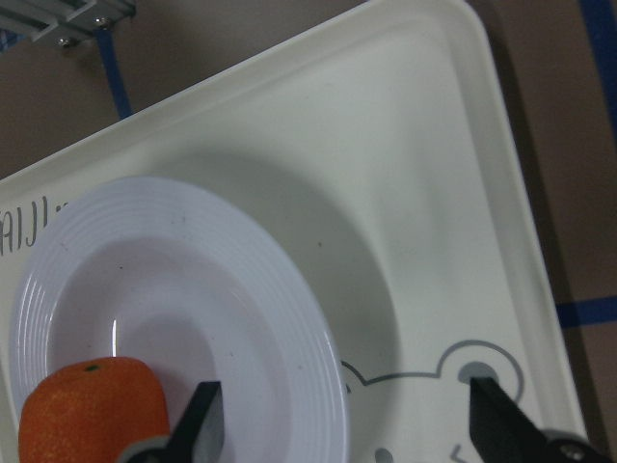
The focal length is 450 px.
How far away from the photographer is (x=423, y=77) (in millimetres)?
197

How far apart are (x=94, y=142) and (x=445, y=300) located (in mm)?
220

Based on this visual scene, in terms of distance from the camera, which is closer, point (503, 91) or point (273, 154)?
point (503, 91)

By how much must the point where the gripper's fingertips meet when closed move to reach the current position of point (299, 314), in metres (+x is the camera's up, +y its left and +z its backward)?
(0.020, 0.017, -0.040)

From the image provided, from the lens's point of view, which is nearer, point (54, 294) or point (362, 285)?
point (362, 285)

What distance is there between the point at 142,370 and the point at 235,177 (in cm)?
11.8

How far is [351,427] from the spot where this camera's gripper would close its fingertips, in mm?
72

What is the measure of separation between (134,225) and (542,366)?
0.20 meters

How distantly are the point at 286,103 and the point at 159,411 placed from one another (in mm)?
178

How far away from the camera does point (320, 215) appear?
0.724 ft

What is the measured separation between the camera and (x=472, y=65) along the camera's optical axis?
189 mm

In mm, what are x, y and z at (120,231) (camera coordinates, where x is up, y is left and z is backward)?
(0, 101, -237)

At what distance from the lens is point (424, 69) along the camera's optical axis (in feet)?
0.65

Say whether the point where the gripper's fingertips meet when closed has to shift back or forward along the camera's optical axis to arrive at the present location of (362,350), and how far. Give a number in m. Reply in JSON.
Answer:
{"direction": "forward", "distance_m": 0.055}

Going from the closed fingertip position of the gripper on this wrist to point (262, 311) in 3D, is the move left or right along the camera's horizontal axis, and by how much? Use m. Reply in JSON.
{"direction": "left", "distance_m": 0.034}

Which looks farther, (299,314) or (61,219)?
(61,219)

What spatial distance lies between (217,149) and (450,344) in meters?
0.15

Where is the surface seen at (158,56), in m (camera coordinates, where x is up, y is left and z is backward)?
(0.102, 0.089, -0.262)

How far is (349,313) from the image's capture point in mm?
217

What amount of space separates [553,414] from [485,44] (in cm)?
15.4

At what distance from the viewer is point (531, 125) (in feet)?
0.60

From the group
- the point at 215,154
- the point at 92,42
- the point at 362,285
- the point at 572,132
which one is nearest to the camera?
the point at 572,132

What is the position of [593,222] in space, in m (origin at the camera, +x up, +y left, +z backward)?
(0.004, -0.111, -0.176)

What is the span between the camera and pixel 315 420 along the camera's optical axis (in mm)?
206

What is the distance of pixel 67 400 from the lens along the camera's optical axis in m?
0.21

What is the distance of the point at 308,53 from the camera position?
0.716ft

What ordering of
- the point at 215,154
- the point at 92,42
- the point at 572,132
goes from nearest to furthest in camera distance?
1. the point at 572,132
2. the point at 215,154
3. the point at 92,42
